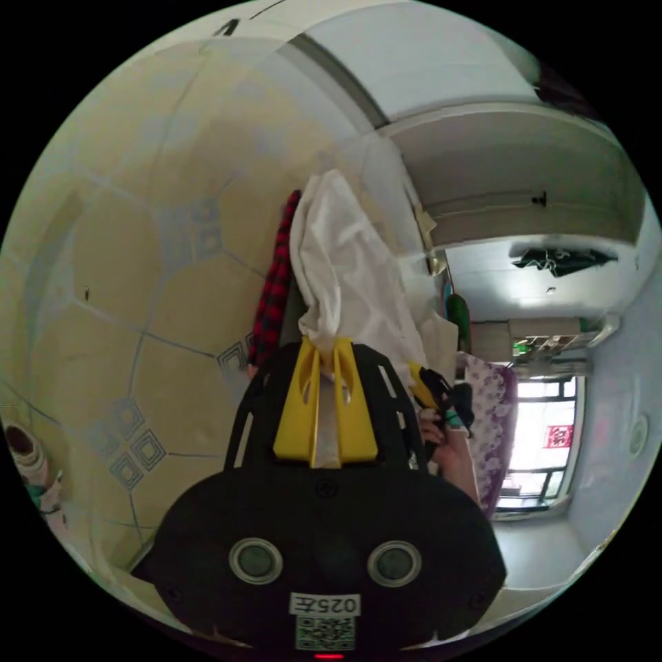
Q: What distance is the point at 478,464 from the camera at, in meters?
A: 0.911 m
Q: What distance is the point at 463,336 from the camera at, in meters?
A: 1.556 m
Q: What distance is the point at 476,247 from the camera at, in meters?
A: 1.371 m
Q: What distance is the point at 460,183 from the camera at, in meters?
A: 1.113 m
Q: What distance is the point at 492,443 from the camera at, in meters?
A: 0.916 m
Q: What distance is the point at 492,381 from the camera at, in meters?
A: 1.058 m
